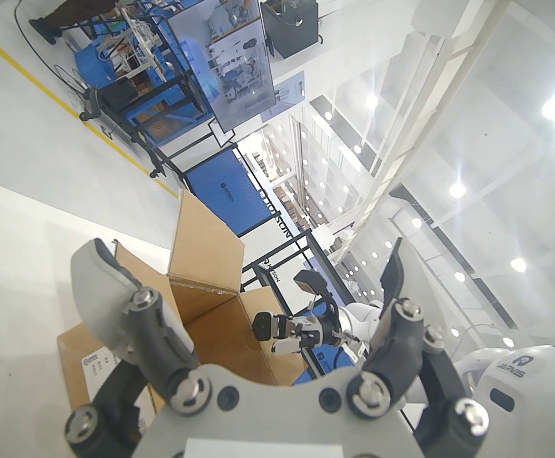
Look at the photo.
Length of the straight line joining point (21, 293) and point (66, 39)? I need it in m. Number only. 3.503
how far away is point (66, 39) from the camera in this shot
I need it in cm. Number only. 231.2
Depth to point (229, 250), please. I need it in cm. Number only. 47.4
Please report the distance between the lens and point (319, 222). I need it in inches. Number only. 263.4
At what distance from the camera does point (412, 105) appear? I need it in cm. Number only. 416.7
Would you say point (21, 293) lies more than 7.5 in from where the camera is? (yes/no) yes
